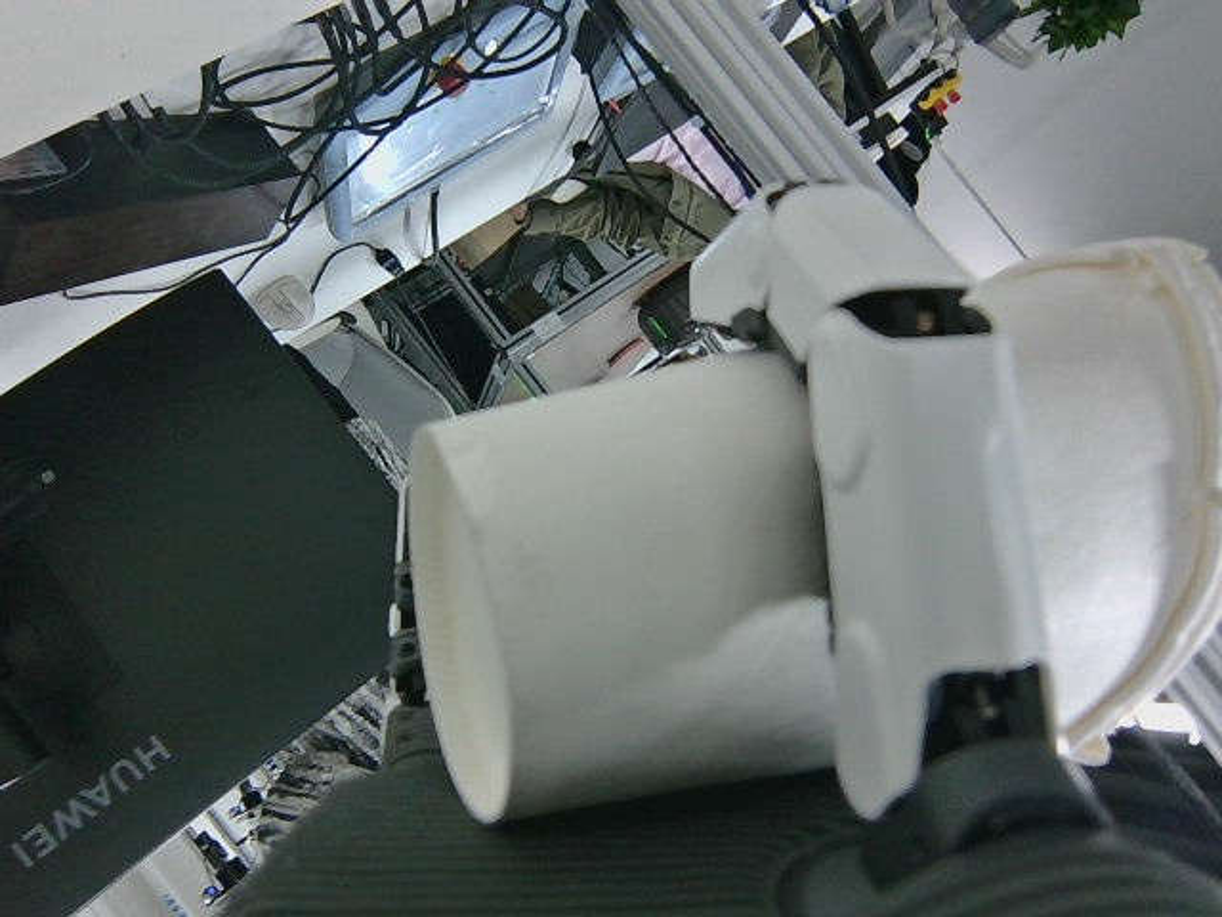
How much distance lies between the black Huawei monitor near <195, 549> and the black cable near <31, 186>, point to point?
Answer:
About 0.242 m
